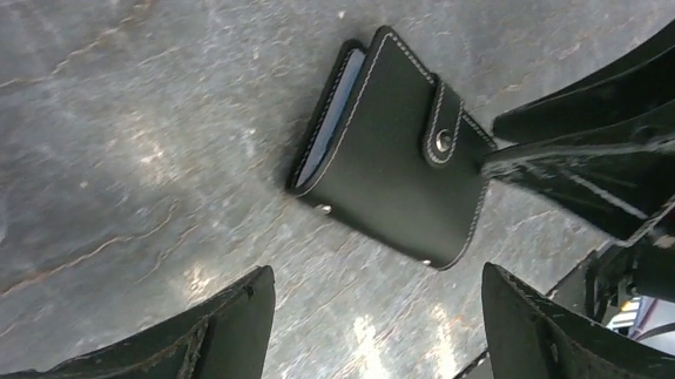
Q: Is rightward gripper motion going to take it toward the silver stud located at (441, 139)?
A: Yes
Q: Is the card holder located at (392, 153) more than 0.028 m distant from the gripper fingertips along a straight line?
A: Yes
